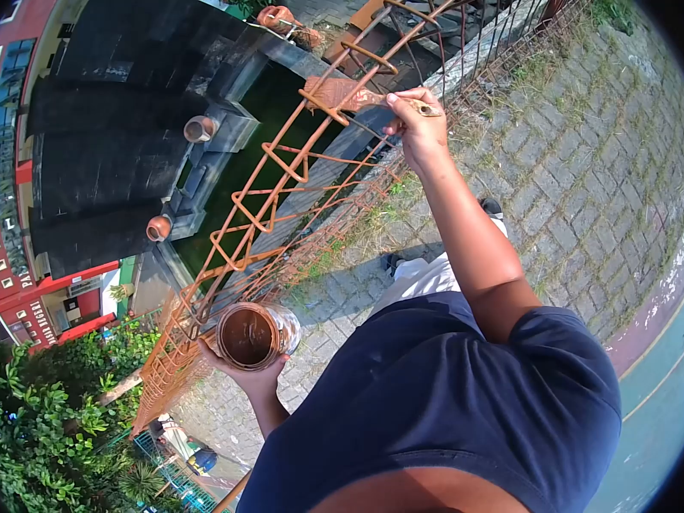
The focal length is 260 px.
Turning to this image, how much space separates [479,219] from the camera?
32.1 centimetres

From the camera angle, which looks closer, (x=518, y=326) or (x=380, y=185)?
(x=518, y=326)

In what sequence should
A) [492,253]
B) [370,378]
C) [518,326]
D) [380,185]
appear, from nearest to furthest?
[518,326]
[370,378]
[492,253]
[380,185]

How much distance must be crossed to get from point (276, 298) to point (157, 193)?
6.098ft

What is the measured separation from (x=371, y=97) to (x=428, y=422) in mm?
374

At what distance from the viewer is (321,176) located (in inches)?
66.76

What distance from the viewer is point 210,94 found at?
5.878ft

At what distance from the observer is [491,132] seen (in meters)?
0.983

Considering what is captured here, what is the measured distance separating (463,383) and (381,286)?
3.981 feet

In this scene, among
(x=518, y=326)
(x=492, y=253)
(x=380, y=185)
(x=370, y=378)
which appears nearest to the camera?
(x=518, y=326)

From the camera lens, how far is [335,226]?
1.334 m

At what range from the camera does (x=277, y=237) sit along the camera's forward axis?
6.461 feet

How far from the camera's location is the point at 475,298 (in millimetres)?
340

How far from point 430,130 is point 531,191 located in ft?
3.359

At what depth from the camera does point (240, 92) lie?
6.659 ft

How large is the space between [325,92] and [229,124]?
6.345 feet

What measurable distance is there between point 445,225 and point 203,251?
335.5cm

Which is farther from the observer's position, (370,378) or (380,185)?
(380,185)

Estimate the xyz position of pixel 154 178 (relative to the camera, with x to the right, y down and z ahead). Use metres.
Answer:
(-1.834, -0.792, 2.026)

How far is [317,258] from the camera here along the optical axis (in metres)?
1.467

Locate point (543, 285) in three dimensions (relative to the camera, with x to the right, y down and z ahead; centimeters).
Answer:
(98.9, 13.4, 100.4)

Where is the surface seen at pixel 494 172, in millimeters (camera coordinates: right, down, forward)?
(711, -387, 1029)
